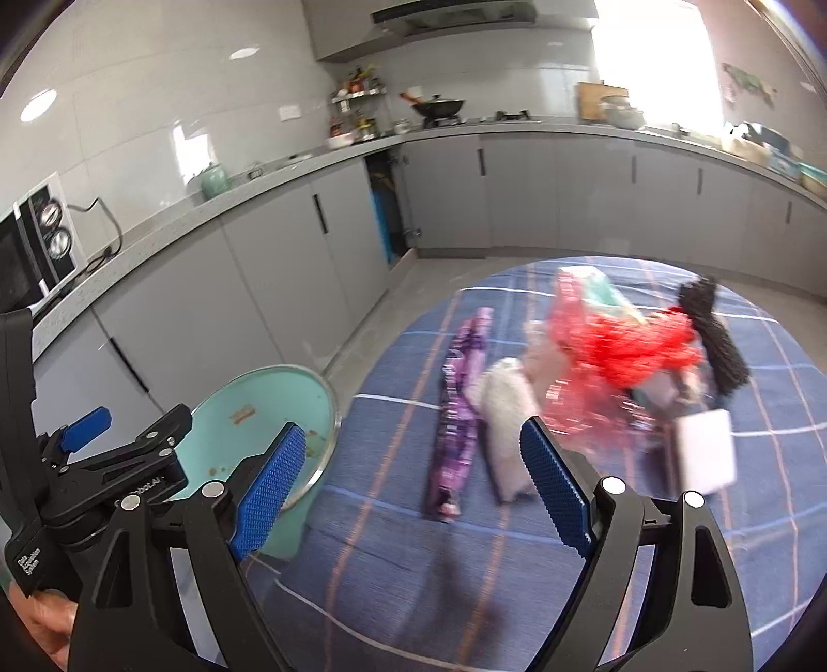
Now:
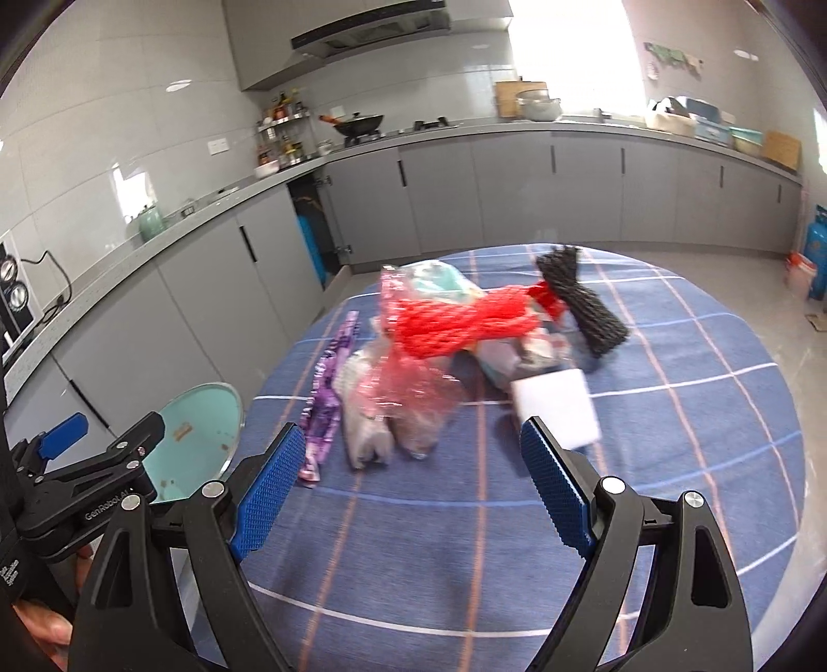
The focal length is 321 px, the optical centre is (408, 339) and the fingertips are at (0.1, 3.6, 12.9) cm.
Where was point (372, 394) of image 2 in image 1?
[554, 421]
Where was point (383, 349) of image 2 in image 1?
[555, 365]
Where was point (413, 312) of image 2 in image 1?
[614, 332]
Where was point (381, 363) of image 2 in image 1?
[561, 383]
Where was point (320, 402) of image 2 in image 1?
[454, 414]
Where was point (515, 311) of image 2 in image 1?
[685, 343]
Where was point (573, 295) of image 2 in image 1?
[711, 329]
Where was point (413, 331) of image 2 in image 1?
[610, 354]
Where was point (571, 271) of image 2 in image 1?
[709, 303]
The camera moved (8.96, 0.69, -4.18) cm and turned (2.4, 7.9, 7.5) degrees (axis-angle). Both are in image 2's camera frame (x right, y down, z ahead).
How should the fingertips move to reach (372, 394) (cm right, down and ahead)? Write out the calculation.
Match in image 1: (554, 421)
Lens distortion: too large to triangulate
Depth ≈ 21.5 cm
Right of the camera = (x − centre x) × depth ÷ focal length = (372 − 408) × 21.5 ÷ 321 = -2.4 cm
Down from the camera = (y − centre y) × depth ÷ focal length = (394 − 339) × 21.5 ÷ 321 = 3.7 cm
Offset = (right, down, depth) − fingertips = (-2.4, 3.7, 21.5) − (0.1, 3.6, 12.9) = (-2.5, 0.1, 8.6) cm
Is that point where the fingertips would close? no
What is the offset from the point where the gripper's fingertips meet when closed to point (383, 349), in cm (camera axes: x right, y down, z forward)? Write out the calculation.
Match in image 1: (555, 365)
Lens distortion: small
Corrected for the turn = (555, 365) rotated by (-2.4, -7.9, -7.5) degrees = (508, 361)
Disparity in x = 508 − 383 = 125 px
Pixels from centre = 508 − 408 = 100 px
Depth = (focal length × move right − pixels from centre × move ahead) ÷ disparity = (321 × 8.96 − 100 × (-4.18)) ÷ 125 = (2876.16 − (-418)) ÷ 125 = 3294.16 ÷ 125 = 26.4 cm
Right of the camera = (x − centre x) × depth ÷ focal length = (383 − 408) × 26.4 ÷ 321 = -2.1 cm
Down from the camera = (y − centre y) × depth ÷ focal length = (349 − 339) × 26.4 ÷ 321 = 0.8 cm
Offset = (right, down, depth) − fingertips = (-2.1, 0.8, 26.4) − (0.1, 3.6, 12.9) = (-2.2, -2.8, 13.5) cm
Is that point where the fingertips would close? no
